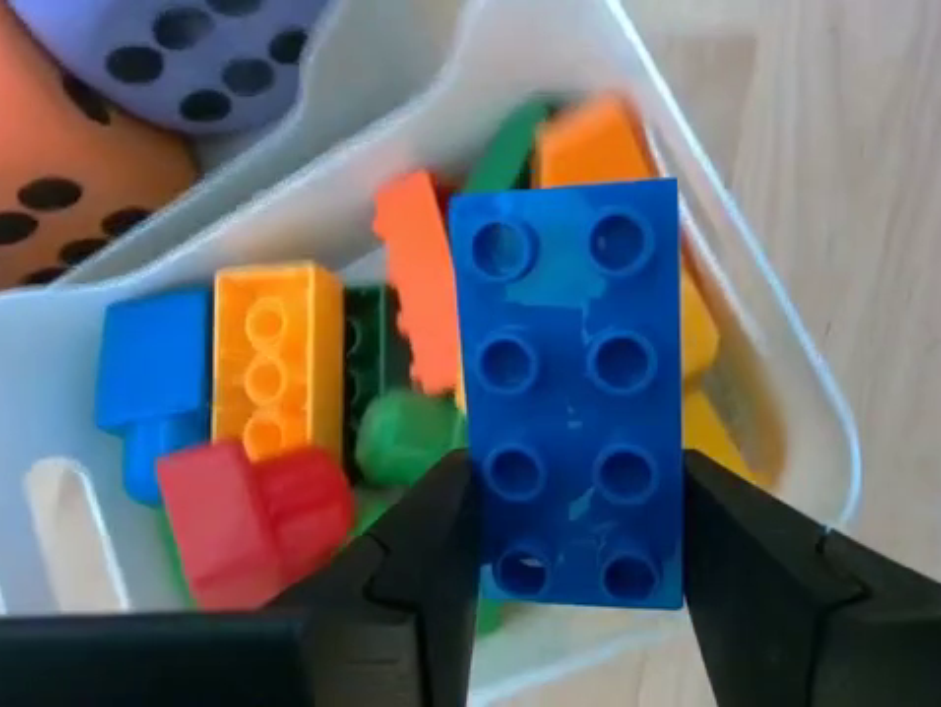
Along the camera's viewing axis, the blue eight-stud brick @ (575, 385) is 9.3 centimetres out.
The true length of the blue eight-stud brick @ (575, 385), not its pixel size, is 6.1 centimetres.
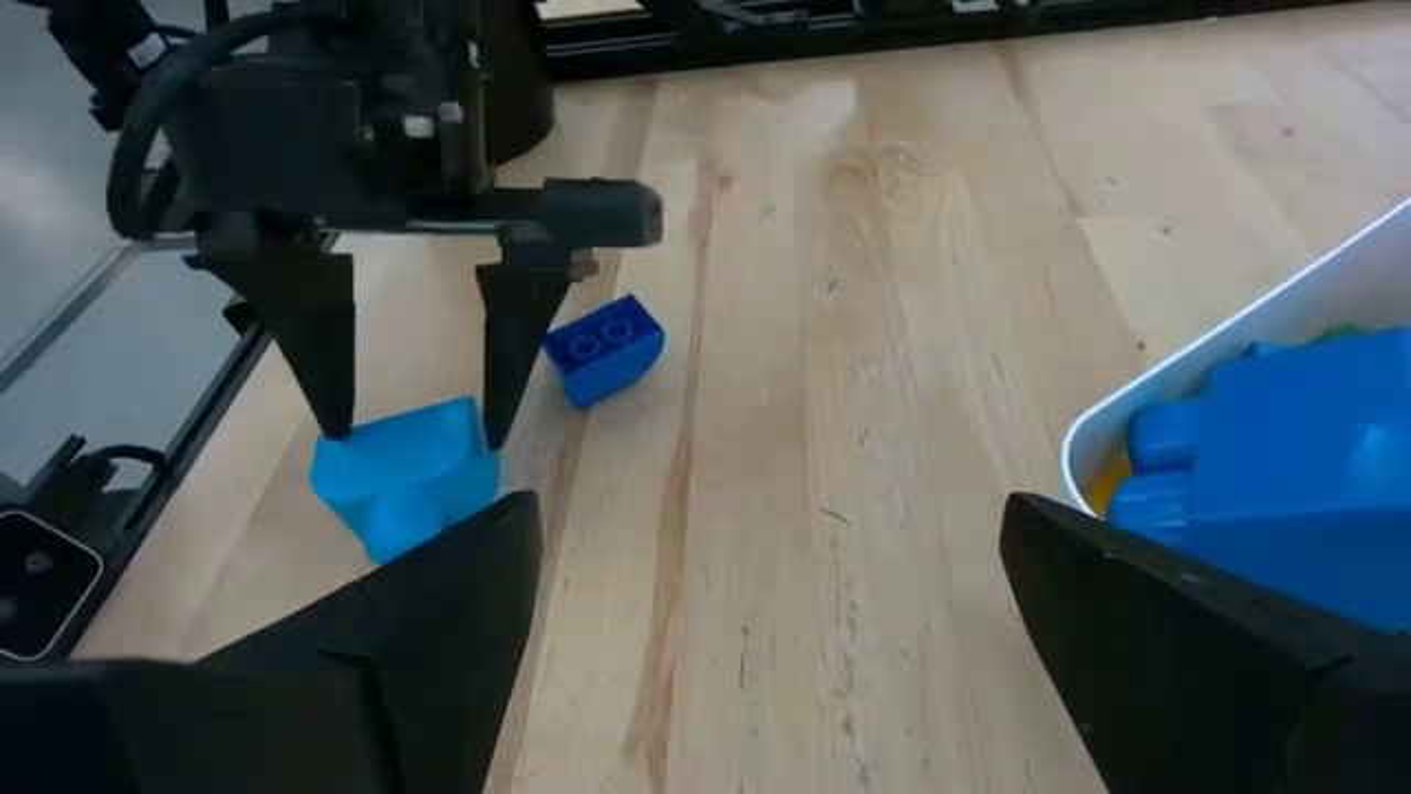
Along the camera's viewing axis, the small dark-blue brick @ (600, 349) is 30.7 centimetres out.
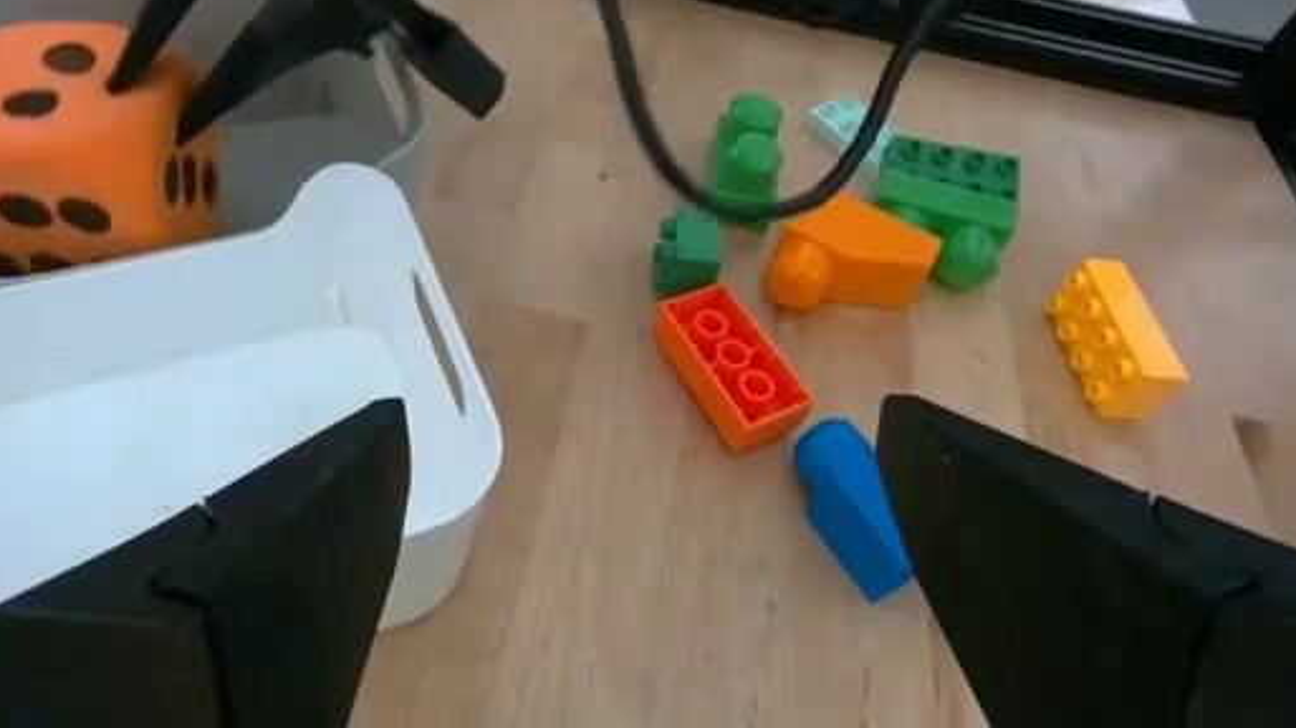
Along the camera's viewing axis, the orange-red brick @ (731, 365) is 31.3 centimetres out.
